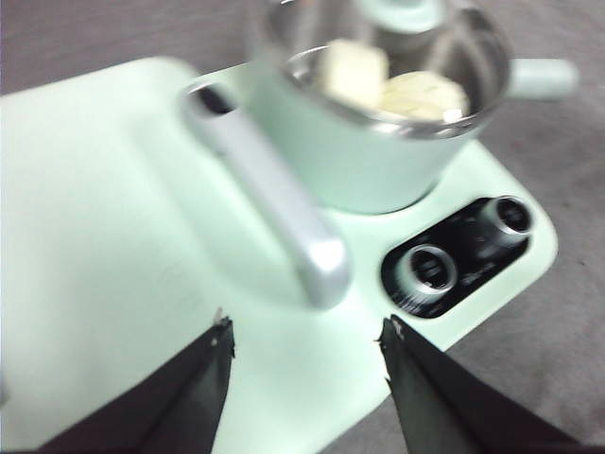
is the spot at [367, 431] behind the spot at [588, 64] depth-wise No
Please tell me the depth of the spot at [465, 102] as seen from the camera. About 27.9 centimetres from the camera.
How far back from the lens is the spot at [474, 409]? Roughly 7.5 centimetres from the viewpoint.
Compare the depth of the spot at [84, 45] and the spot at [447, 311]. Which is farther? Probably the spot at [84, 45].
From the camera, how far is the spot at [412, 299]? Depth: 26.3 centimetres.
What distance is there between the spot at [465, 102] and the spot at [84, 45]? roughly 33.8 centimetres
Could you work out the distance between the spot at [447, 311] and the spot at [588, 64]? approx 46.9 centimetres
